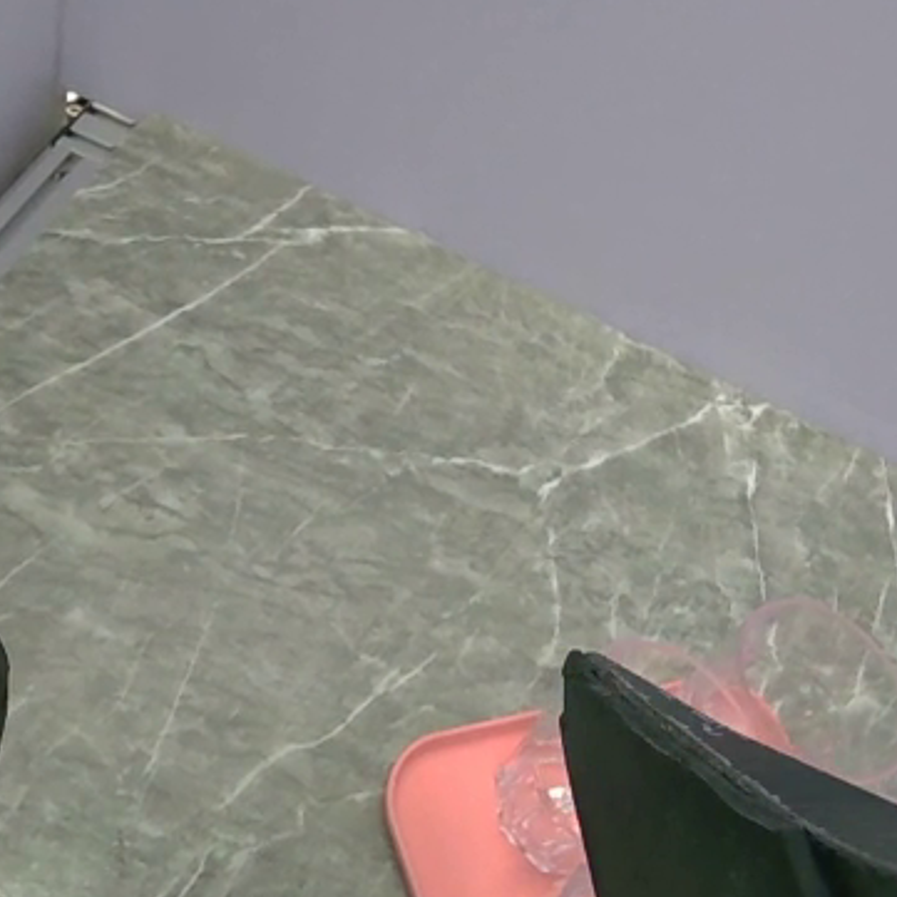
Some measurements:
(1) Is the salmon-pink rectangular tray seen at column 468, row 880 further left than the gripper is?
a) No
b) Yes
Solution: a
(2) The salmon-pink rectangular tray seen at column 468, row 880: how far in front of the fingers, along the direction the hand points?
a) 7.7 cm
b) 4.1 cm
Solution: a
